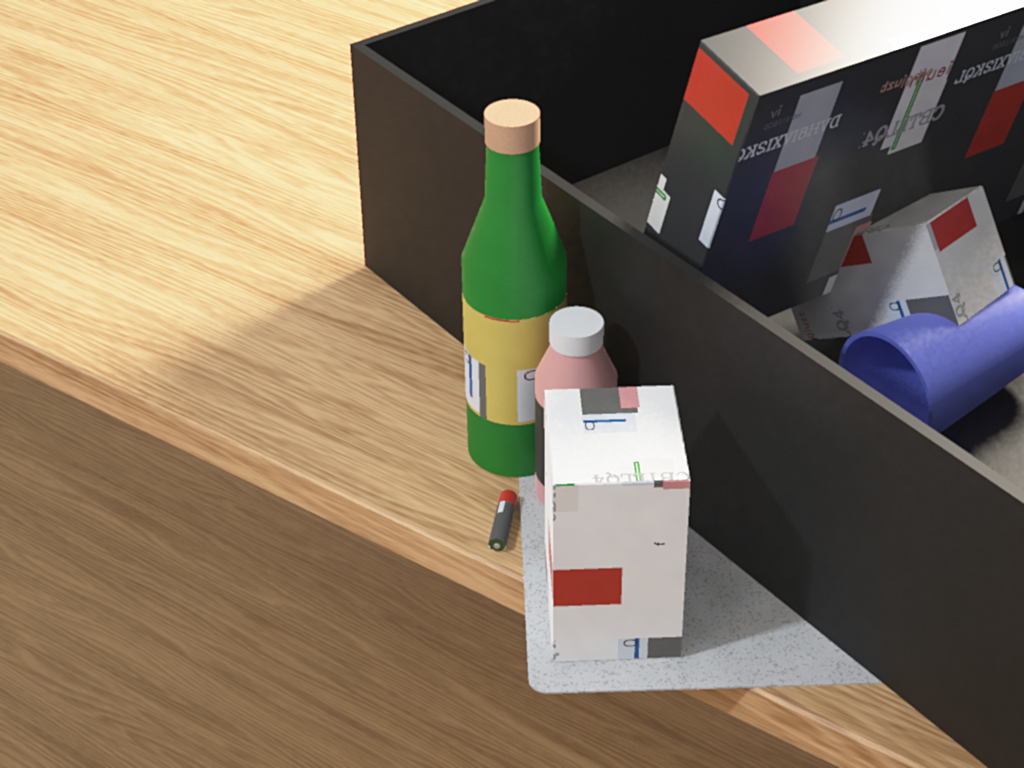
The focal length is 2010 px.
* **range to the battery at 502,520 (centimetres):** 115.5
* **depth at the spot at pixel 1019,476 (centimetres):** 119.1
* **measured depth of the box at 837,136 (centimetres):** 112.3
* **the spot at pixel 909,177 camera distance (centimetres):** 120.8
* **nearer the camera, the spot at pixel 83,631 or the spot at pixel 158,100:** spot at pixel 158,100
